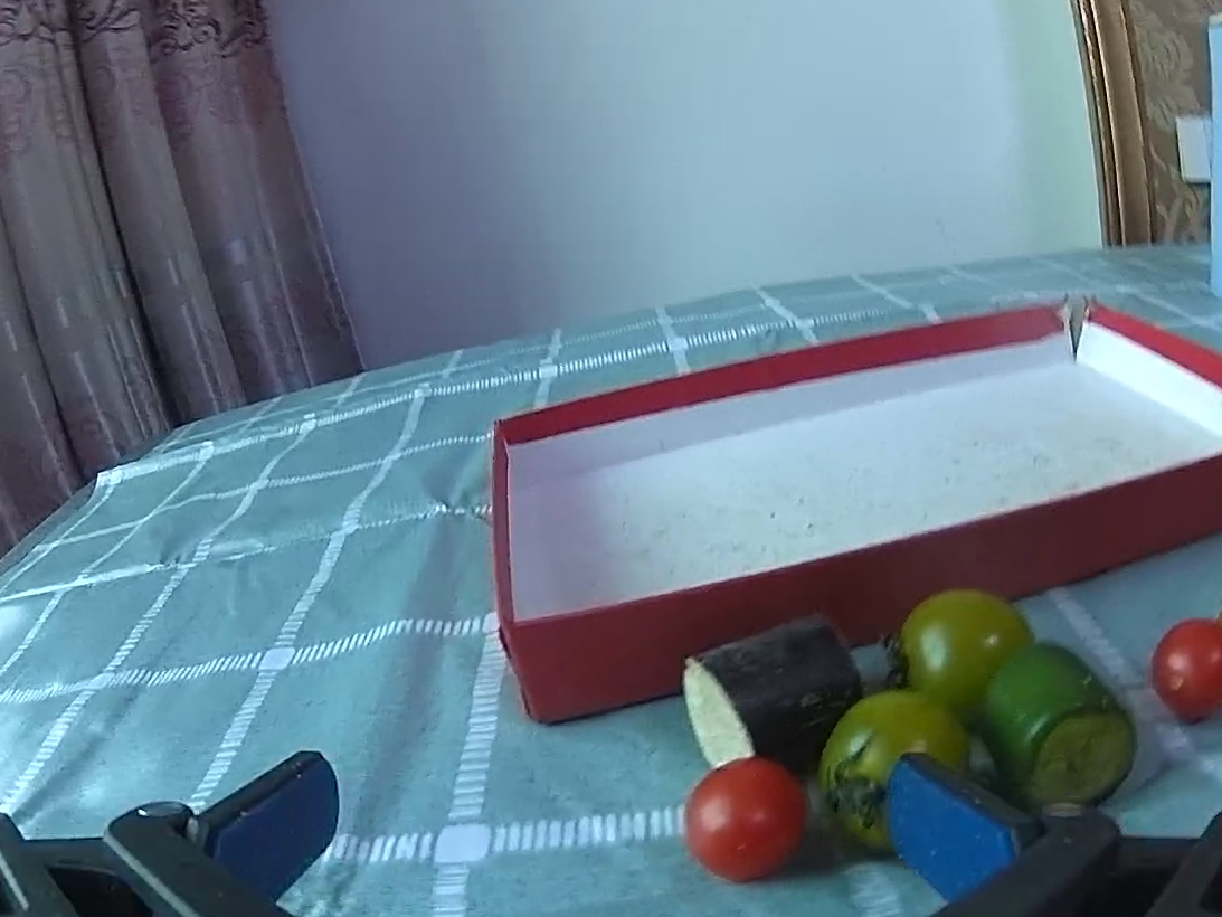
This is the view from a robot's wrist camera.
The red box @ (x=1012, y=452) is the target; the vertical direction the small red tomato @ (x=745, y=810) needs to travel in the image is up.
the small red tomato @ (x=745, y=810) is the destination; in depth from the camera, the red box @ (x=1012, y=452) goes closer
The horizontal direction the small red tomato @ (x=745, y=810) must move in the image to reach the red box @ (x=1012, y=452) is right.
